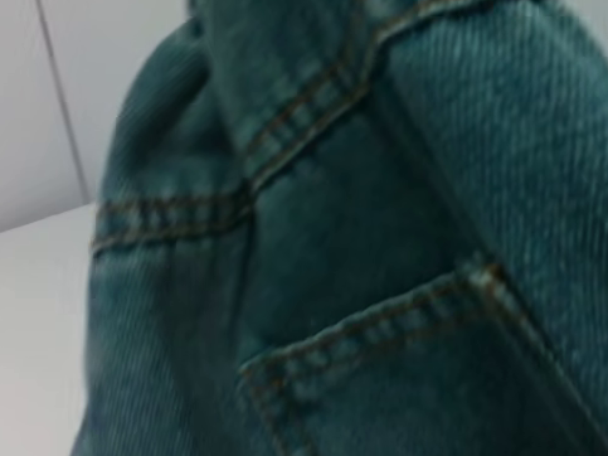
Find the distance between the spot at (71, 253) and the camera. 31.4 in
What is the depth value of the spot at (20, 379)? 19.8 in
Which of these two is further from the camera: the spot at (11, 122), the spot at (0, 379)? the spot at (11, 122)
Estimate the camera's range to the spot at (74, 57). 37.3 in
